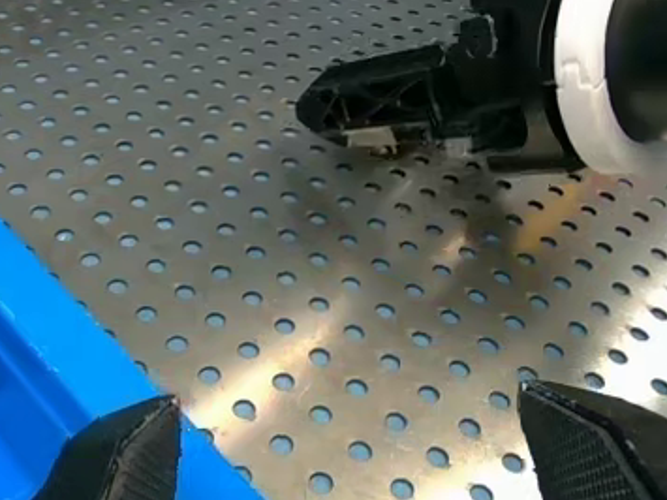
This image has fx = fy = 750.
Query: Does the camera see pixel (121, 421) from a shorter distance than pixel (387, 339)?
Result: Yes.
Query: What's the depth to pixel (81, 245)?
Result: 10.5 inches.
Query: What's the depth of pixel (254, 235) in this frame?
Result: 11.3 inches.
